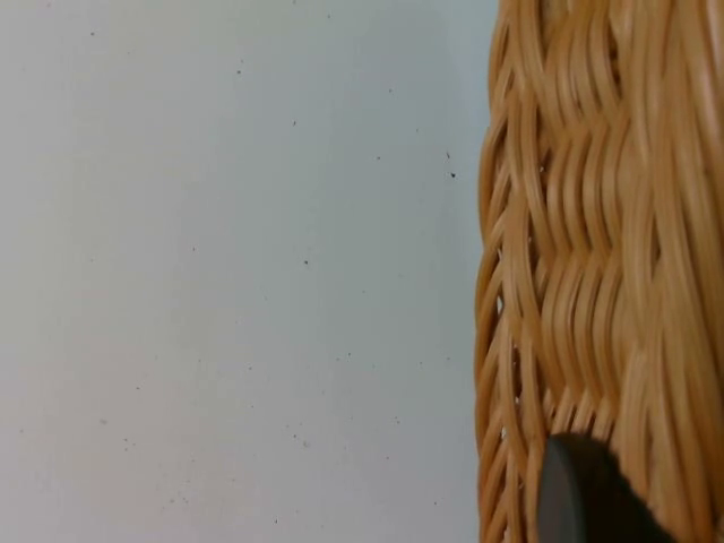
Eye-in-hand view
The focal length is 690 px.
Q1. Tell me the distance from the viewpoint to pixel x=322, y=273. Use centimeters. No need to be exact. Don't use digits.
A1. thirty-two centimetres

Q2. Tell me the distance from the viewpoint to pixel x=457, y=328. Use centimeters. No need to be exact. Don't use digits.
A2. thirty-five centimetres

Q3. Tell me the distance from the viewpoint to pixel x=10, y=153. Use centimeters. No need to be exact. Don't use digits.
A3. twenty-seven centimetres

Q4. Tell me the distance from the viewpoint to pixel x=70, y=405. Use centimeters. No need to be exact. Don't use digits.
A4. twenty-seven centimetres

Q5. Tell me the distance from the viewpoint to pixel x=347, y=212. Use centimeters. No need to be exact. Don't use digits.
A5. thirty-three centimetres

